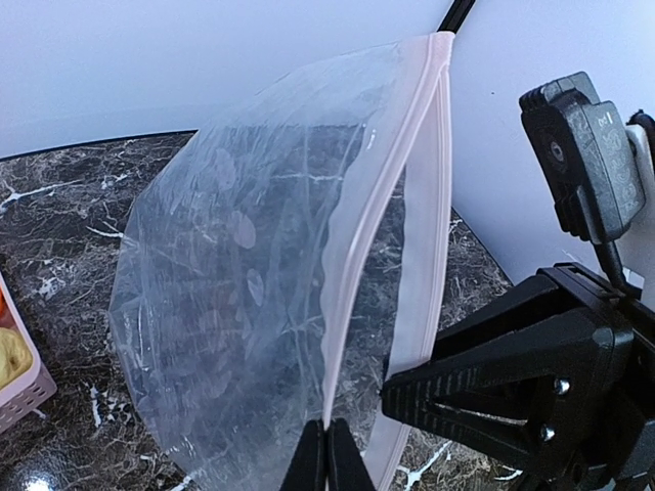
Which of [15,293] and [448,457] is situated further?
[448,457]

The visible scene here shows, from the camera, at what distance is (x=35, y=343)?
26.3cm

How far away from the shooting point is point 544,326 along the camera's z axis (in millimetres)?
100

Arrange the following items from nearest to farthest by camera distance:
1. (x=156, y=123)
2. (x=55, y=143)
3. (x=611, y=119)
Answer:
(x=611, y=119) < (x=55, y=143) < (x=156, y=123)

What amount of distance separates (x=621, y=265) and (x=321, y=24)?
23.59 inches

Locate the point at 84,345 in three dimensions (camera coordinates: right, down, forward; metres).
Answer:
(-0.233, 0.098, 0.287)

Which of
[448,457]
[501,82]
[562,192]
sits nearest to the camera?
[562,192]

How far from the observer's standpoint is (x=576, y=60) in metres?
0.463

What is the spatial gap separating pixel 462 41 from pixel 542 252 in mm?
490

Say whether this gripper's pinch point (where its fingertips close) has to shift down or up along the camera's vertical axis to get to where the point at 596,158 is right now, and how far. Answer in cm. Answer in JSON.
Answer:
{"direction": "up", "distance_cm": 8.1}

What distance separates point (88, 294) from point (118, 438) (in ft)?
0.512

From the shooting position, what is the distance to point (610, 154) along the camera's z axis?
78 millimetres

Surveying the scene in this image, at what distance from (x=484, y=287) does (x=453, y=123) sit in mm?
388

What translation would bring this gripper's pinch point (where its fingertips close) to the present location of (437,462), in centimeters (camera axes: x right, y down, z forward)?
(13.5, 19.5, 24.5)

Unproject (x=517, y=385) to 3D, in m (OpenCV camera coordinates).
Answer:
(0.078, 0.054, 0.115)

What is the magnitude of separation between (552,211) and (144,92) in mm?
758

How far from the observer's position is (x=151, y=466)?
245 millimetres

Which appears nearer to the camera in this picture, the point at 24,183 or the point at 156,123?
the point at 24,183

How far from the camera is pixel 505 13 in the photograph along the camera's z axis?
0.547 metres

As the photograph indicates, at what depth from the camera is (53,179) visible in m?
0.385

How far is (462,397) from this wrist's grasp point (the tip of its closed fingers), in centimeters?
5.9

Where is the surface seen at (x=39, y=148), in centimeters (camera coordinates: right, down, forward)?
(-44.2, -15.5, 41.8)

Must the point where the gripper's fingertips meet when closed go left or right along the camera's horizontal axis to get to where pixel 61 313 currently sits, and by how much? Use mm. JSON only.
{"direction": "left", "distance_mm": 270}

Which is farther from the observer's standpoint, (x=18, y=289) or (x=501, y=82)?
(x=501, y=82)

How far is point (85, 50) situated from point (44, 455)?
491mm

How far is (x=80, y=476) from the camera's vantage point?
0.692 ft

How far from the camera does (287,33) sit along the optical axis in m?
0.517
